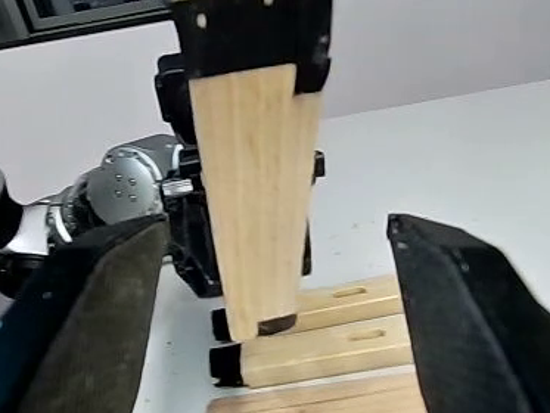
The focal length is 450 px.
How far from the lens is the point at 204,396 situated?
1.198 feet

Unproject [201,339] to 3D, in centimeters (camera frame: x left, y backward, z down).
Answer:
(6.8, -42.0, 12.4)

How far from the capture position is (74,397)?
65 millimetres

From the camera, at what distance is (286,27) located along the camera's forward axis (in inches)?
3.05

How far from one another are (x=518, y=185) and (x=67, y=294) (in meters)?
0.596

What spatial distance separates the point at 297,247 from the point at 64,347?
8.0 centimetres

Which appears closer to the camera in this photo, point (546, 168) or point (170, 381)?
point (170, 381)

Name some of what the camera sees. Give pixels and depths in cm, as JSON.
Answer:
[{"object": "crossbar", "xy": [257, 176], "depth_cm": 10.8}]

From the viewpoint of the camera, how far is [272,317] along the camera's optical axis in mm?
165

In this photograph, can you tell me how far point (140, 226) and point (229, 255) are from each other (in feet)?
0.135

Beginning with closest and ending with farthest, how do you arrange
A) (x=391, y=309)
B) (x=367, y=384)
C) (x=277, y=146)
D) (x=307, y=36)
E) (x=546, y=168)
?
(x=307, y=36) → (x=277, y=146) → (x=367, y=384) → (x=391, y=309) → (x=546, y=168)

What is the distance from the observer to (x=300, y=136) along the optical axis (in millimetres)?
99

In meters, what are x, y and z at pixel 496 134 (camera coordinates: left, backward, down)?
(-0.352, -0.696, -0.114)

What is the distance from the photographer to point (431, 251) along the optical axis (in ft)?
0.261

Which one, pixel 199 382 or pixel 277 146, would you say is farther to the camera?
pixel 199 382

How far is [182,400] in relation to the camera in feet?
1.197

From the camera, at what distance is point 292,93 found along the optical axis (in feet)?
0.289
